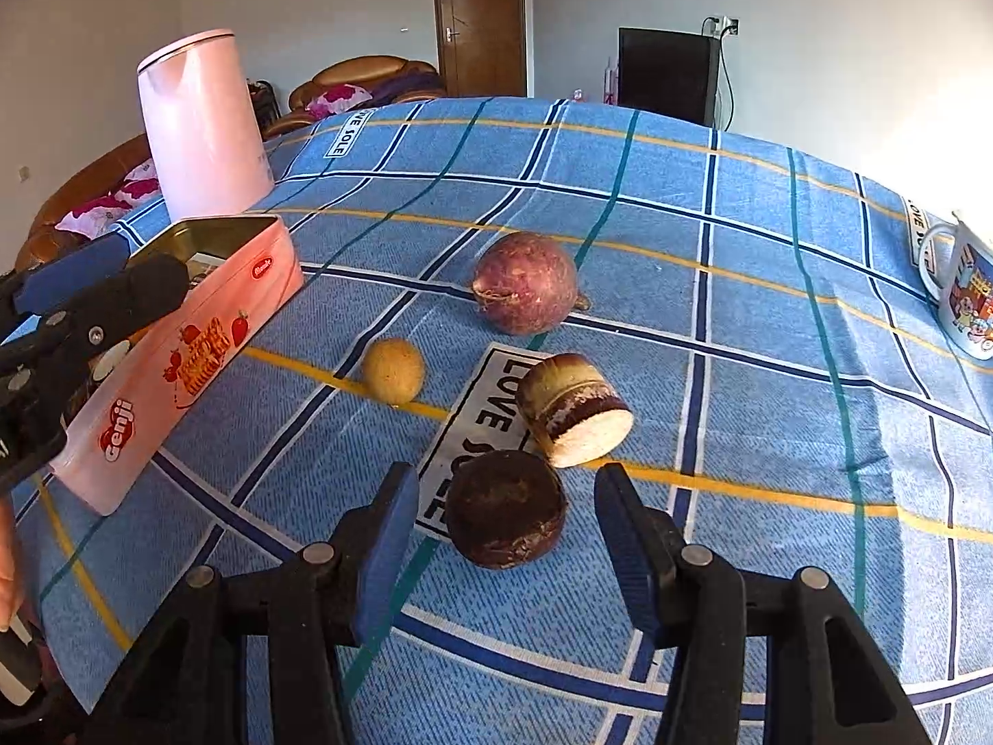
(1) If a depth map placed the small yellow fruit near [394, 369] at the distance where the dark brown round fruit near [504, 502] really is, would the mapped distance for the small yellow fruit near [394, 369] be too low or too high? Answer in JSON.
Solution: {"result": "too low"}
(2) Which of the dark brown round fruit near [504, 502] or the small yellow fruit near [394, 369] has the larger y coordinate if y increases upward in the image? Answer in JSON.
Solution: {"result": "the small yellow fruit"}
